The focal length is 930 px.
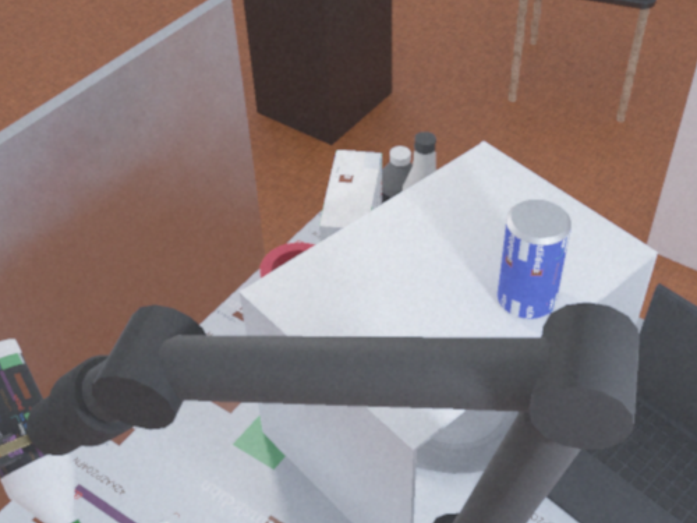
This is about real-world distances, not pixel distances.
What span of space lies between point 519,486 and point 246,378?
0.766ft

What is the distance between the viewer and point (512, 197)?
3.707ft

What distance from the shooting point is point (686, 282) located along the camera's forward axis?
2601 millimetres

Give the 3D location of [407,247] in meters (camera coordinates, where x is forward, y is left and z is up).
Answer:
(1.074, -0.069, 0.016)

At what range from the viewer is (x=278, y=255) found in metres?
1.387

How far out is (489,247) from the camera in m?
1.070

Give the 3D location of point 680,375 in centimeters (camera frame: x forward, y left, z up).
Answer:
(115.5, -42.2, -14.5)

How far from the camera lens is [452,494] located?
114.8cm

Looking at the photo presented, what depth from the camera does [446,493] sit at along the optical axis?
1149 mm

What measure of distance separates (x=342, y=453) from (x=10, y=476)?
1.108 feet

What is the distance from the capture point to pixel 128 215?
58.60 inches

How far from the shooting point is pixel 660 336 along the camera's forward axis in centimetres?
115.2

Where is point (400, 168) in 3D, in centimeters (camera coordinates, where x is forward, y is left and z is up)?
(138.4, -7.8, 13.9)

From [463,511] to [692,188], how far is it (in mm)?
1883

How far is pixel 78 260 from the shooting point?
1436mm
